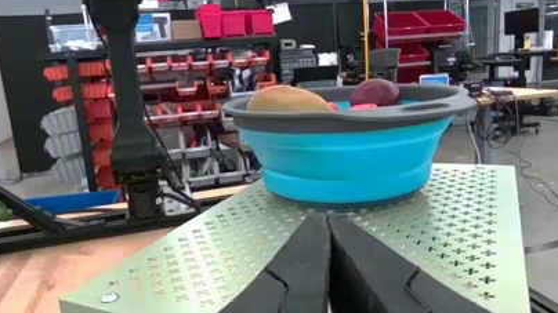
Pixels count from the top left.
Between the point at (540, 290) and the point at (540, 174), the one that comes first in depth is the point at (540, 290).
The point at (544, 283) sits 2.12 m from the camera.
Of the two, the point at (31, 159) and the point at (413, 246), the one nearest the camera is the point at (413, 246).
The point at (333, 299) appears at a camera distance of 0.09 m.
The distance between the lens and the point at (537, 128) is 5.13 m.
